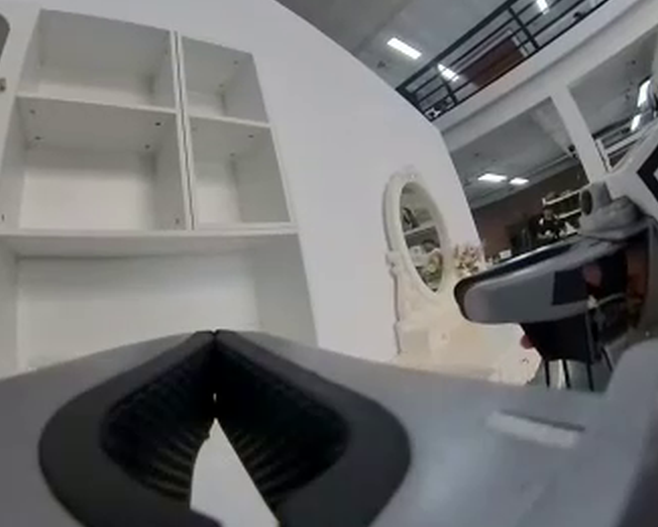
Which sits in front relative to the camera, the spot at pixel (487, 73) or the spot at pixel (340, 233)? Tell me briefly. Should be the spot at pixel (340, 233).
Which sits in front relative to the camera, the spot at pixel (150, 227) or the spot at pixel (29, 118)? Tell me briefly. Should be the spot at pixel (29, 118).
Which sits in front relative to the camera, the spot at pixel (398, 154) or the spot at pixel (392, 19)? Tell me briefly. Should be the spot at pixel (398, 154).
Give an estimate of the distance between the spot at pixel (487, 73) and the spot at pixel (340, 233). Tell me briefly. Just about 4.55 metres.
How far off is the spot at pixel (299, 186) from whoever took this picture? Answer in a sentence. The camera is 1.18 metres from the spot at pixel (299, 186).
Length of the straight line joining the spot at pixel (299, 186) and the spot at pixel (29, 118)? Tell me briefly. Estimated: 0.95 metres.
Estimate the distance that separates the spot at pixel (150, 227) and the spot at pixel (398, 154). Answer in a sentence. They're about 1.52 metres apart.
